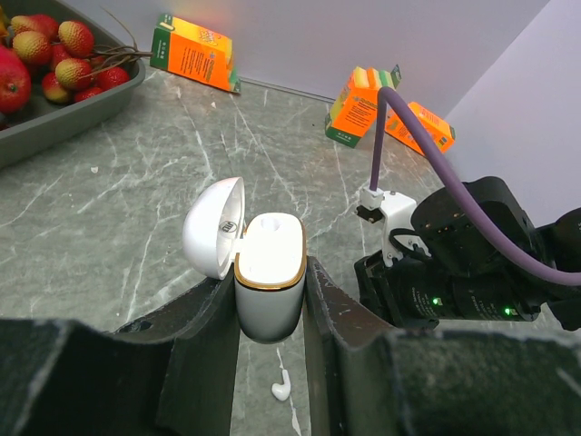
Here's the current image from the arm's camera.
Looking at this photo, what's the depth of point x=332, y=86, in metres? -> 0.804 metres from the camera.
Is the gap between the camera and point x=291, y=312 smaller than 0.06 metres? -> No
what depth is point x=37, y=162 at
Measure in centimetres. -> Around 39.9 centimetres.
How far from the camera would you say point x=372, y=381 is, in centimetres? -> I'd estimate 3.8 centimetres.
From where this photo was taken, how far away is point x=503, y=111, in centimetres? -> I'd estimate 81.9 centimetres.
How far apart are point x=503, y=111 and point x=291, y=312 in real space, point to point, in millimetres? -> About 910 millimetres apart.
